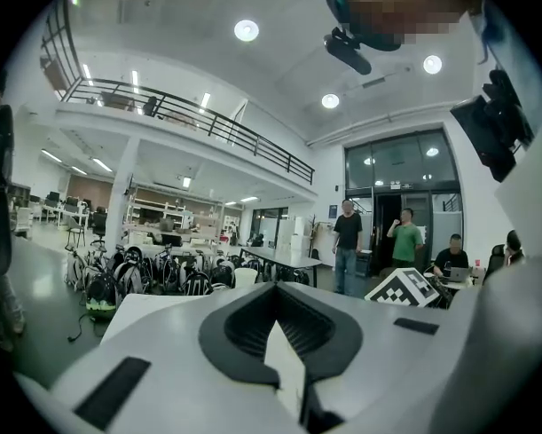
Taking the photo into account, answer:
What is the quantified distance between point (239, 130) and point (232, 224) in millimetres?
4090

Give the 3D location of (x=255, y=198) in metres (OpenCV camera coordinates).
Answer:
(-0.644, -0.752, 5.333)

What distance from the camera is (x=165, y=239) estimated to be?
2677 mm

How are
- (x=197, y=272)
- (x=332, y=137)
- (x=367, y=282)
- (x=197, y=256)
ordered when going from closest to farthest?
(x=197, y=272) < (x=197, y=256) < (x=367, y=282) < (x=332, y=137)

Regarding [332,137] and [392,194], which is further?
[332,137]

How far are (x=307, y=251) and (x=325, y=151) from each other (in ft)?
12.625

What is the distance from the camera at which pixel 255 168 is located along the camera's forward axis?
3232mm

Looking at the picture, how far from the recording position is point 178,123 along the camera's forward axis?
229.0 cm

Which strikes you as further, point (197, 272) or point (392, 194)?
point (392, 194)

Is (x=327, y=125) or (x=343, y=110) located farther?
(x=327, y=125)

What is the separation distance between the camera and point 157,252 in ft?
6.661

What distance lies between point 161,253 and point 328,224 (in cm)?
431.3

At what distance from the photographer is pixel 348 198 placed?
160.13 inches

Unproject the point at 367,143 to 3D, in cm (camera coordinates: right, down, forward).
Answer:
(333.7, -256.6, 368.6)

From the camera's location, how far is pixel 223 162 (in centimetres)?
273.8

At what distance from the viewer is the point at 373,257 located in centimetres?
320.5

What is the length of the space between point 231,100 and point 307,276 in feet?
19.815

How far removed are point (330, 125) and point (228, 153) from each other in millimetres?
4295

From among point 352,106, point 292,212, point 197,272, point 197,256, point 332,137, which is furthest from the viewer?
point 292,212

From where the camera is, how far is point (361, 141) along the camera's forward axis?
12.218ft

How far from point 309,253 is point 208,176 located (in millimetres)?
3966

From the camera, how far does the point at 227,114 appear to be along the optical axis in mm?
4594

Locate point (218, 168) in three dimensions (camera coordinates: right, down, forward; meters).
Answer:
(-1.295, -1.208, 3.090)
